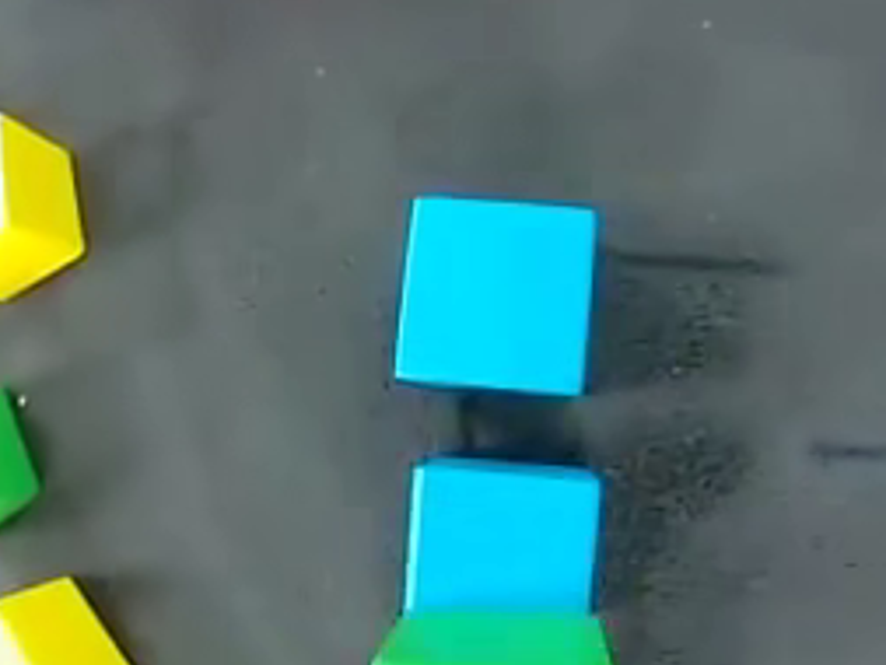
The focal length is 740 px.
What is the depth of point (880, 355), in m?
0.137
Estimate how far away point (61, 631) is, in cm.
13.3
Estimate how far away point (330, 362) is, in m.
0.145
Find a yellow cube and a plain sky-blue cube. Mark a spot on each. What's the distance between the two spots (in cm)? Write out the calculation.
Yellow cube: at (40, 663), depth ~ 12.1 cm
Plain sky-blue cube: at (499, 285), depth ~ 11.3 cm
Difference across the image ~ 11.6 cm
Depth difference = 12.1 - 11.3 = 0.8 cm
Total distance = sqrt(difference across the image**2 + depth difference**2) = sqrt(11.6**2 + 0.8**2) = 11.6 cm
